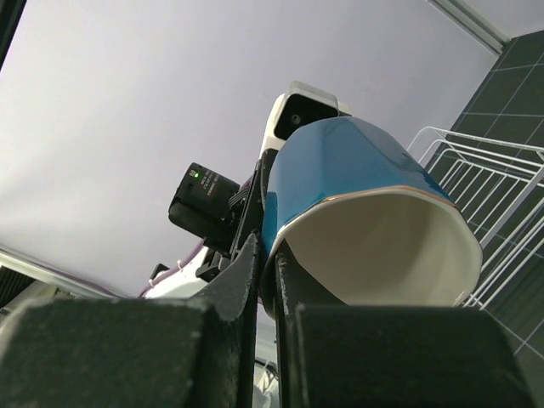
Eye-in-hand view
The surface at x=421, y=248 and the surface at x=427, y=121 are 79.2 centimetres apart.
The z-distance from the camera to the surface at x=402, y=379 is 3.0 centimetres.
Relative to the camera, the surface at x=242, y=291 sits at a depth of 8.8 centimetres.
The z-distance from the camera to the surface at x=421, y=248 is 14.8 centimetres.
